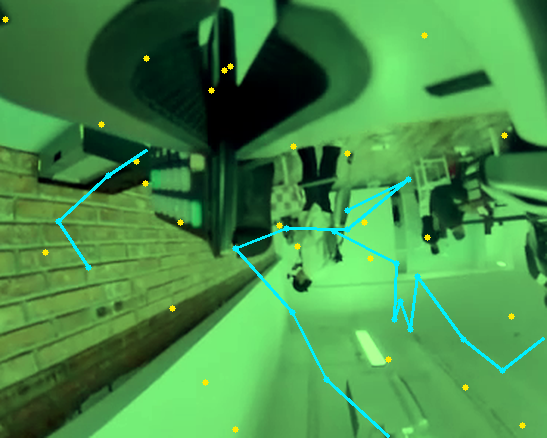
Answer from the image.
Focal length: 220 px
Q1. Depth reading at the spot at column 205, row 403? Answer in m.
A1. 0.69 m

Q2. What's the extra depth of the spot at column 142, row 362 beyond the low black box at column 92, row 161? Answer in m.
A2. 0.20 m

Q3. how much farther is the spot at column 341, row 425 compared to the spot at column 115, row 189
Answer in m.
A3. 1.38 m

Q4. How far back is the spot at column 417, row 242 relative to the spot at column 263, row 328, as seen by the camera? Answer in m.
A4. 2.76 m

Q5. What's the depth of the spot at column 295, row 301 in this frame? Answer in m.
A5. 4.56 m

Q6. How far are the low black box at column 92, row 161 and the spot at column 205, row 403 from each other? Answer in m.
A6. 0.97 m

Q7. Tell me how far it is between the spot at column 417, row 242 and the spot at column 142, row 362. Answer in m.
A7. 5.55 m

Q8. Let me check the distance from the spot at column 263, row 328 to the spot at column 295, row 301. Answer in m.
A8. 2.75 m

